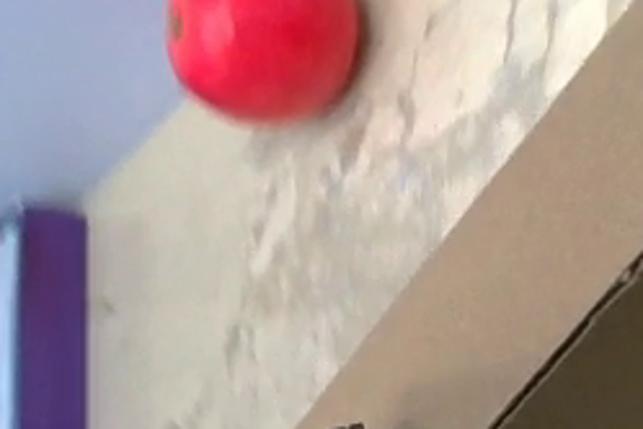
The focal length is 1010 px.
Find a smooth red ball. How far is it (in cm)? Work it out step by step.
Pixel: (262, 9)
Edges: (169, 29), (357, 29)
Span in pixels = 357 - 169 = 188 px
Real span ~ 7.4 cm
Depth = focal length * real span / span in pixels = 1010 * 7.4 / 188 = 39.8 cm
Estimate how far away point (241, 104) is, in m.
0.41
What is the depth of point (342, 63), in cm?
40.4
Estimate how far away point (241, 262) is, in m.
0.47
